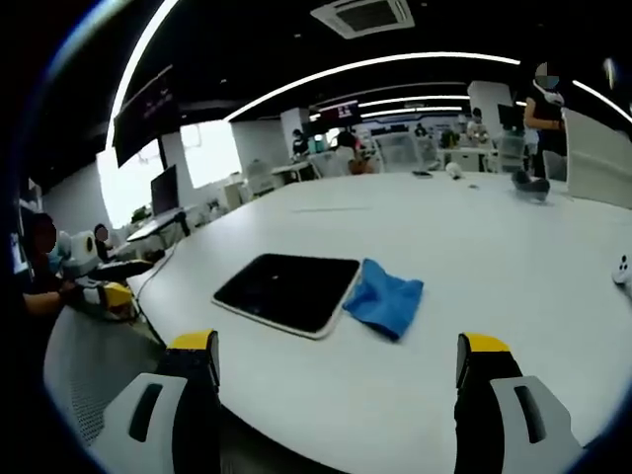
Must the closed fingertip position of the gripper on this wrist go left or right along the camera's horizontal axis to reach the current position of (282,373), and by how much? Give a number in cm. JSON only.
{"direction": "left", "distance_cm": 5.9}

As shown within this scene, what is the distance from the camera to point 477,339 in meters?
0.08

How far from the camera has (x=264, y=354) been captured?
20.7 cm

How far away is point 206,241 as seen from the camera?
2.112 feet

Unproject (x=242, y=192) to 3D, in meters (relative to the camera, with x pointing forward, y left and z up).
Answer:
(4.256, 1.912, 1.100)

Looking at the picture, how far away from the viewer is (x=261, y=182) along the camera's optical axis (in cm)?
367.8

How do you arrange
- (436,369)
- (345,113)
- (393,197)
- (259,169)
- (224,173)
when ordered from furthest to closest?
(224,173) → (259,169) → (345,113) → (393,197) → (436,369)

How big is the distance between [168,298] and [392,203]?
0.64 m

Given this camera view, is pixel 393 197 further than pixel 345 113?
No

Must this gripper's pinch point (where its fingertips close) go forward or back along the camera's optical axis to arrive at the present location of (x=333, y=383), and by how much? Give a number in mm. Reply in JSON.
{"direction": "forward", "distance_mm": 36}

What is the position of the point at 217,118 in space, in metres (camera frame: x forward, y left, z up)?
(4.494, 3.117, 3.475)

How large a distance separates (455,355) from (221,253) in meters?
0.55

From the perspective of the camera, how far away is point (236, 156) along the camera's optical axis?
16.988ft

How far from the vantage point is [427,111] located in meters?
4.53

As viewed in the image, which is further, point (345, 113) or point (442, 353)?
point (345, 113)

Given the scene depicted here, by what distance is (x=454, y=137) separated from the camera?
2.54 meters

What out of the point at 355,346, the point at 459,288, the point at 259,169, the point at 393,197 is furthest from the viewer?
the point at 259,169

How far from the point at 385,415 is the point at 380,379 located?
38mm

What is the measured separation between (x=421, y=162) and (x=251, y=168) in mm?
3218

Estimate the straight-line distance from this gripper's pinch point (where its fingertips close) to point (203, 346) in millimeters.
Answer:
87

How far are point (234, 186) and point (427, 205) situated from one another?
4566 mm

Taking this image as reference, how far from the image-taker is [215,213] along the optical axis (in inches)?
169.51

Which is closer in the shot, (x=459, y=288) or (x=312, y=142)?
(x=459, y=288)

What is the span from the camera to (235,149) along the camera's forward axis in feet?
16.83

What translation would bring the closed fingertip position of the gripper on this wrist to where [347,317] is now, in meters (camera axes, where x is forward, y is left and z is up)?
(0.112, -0.011, -0.036)

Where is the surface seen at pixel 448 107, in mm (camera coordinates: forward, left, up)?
(4145, -3294, 3699)

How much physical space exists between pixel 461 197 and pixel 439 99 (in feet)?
19.10
